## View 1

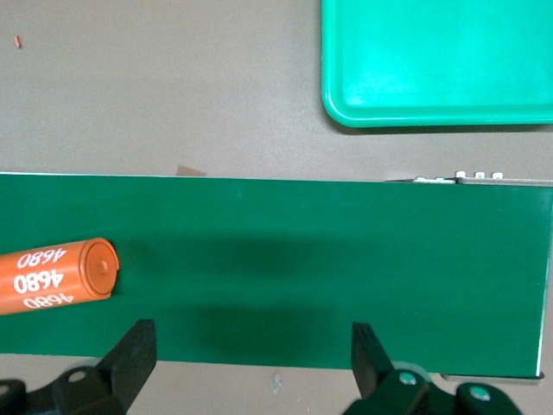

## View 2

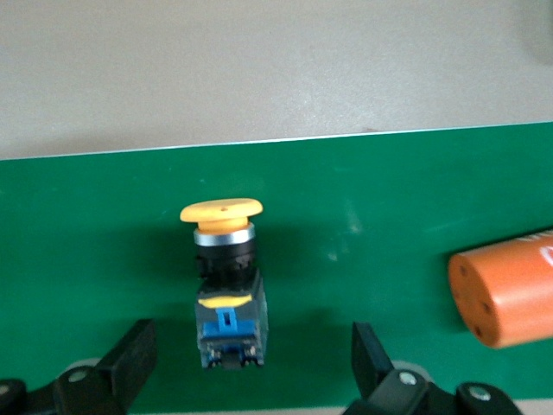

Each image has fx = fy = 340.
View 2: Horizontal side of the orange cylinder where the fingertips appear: left
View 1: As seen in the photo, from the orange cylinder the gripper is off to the right.
